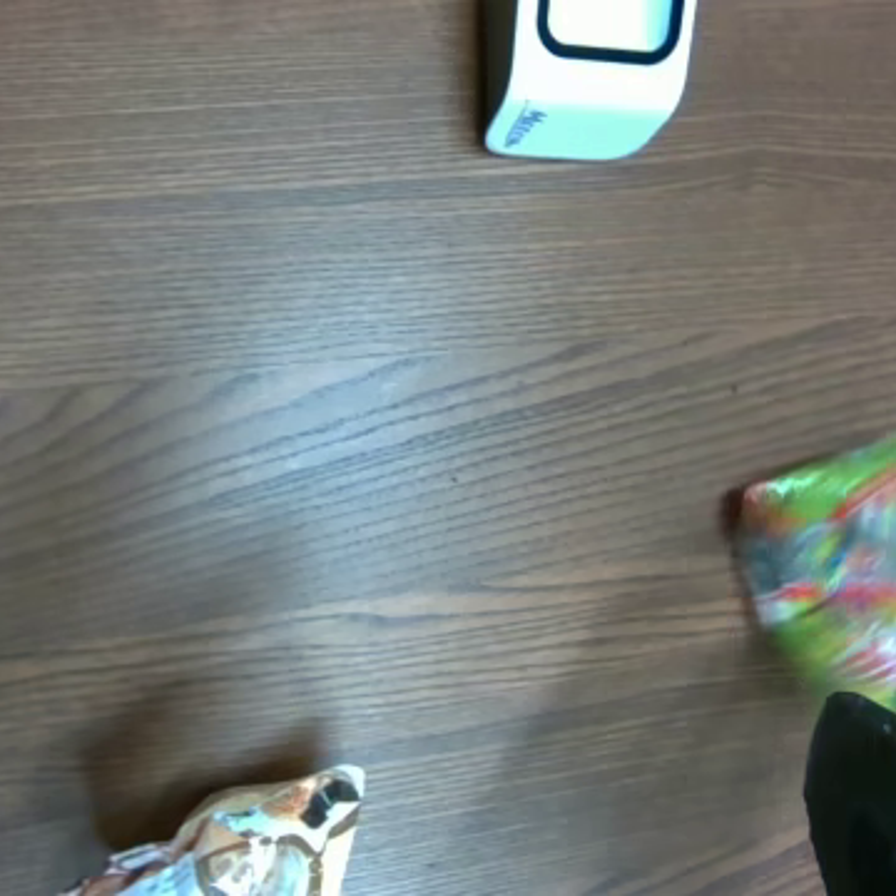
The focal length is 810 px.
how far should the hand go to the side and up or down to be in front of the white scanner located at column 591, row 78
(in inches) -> 4 inches right and 2 inches up
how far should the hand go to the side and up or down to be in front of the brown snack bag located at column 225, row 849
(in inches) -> 2 inches left and 9 inches down
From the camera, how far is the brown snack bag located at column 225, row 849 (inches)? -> roughly 13 inches
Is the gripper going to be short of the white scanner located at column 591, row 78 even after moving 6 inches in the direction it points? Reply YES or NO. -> YES
